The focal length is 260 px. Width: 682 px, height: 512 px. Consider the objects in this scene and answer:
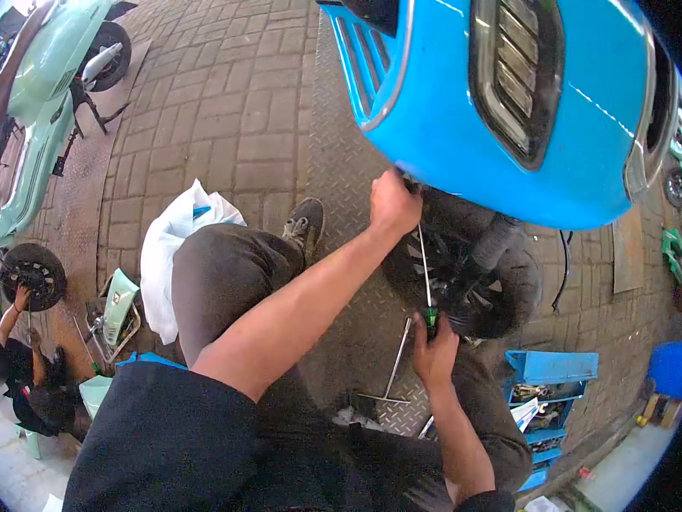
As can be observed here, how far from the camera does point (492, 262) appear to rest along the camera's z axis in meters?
0.360

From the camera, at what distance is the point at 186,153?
2.642ft

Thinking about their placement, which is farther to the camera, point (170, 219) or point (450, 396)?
point (170, 219)

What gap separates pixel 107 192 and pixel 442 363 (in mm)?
1307

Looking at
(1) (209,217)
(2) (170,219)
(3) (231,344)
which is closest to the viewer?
(3) (231,344)

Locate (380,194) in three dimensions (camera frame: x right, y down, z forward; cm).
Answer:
(5.9, -8.9, 37.6)

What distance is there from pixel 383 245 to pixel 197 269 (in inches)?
8.95

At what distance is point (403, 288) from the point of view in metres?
0.769

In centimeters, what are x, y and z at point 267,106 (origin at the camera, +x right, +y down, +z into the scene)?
(-25.4, -54.1, 81.1)

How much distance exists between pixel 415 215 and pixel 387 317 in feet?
1.576

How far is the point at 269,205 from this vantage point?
32.04 inches

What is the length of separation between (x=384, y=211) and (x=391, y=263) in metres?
0.428

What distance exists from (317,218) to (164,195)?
1.977 ft

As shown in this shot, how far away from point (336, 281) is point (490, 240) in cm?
22.8

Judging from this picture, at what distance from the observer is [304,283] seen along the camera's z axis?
0.275m

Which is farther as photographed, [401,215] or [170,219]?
[170,219]

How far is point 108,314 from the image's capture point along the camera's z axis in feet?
2.251

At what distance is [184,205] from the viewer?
0.694 meters

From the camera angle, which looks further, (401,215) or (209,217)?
(209,217)

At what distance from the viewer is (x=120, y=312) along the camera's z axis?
0.693 meters

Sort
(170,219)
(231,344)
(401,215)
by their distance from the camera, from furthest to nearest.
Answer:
(170,219) → (401,215) → (231,344)

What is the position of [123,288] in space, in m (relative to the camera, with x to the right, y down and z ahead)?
(-0.768, 0.124, 0.691)

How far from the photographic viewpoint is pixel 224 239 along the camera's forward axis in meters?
0.272
